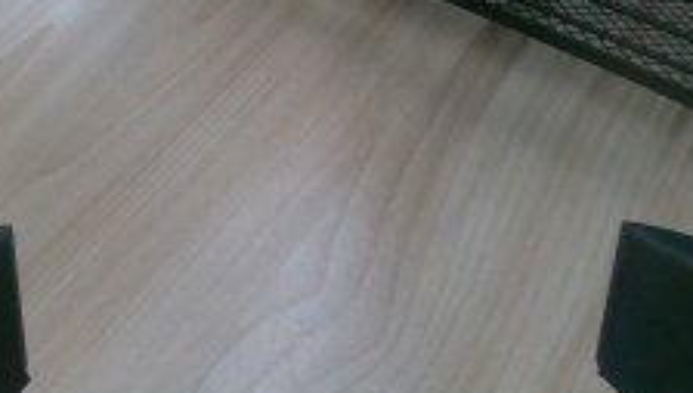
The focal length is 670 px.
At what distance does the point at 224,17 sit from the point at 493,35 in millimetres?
107

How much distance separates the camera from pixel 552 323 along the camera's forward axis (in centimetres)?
21.6

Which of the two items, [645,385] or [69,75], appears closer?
[645,385]

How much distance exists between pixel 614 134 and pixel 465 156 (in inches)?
2.05

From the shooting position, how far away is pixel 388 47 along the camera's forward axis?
26.9 cm

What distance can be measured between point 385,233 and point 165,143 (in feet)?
0.284

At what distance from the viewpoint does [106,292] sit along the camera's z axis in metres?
0.213

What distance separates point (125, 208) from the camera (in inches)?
9.01

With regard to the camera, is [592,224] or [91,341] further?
[592,224]

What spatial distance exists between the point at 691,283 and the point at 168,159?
18.7cm

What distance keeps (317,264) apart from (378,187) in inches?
1.43

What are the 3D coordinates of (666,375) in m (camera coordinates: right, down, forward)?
(0.040, 0.023, 0.093)

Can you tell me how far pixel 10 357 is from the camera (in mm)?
84

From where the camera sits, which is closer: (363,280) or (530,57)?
(363,280)

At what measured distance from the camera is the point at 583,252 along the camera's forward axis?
229 mm

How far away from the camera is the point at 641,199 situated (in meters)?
0.239

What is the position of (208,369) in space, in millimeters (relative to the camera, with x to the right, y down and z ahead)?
(-43, 54, 202)

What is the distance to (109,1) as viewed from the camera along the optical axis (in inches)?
10.94

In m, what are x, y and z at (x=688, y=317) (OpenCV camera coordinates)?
(0.041, 0.015, 0.088)

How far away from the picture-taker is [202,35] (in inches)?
10.61

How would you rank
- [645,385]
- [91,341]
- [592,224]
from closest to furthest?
[645,385] → [91,341] → [592,224]

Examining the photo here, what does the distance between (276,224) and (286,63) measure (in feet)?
0.232

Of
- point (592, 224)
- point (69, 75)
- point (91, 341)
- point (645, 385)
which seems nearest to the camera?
point (645, 385)
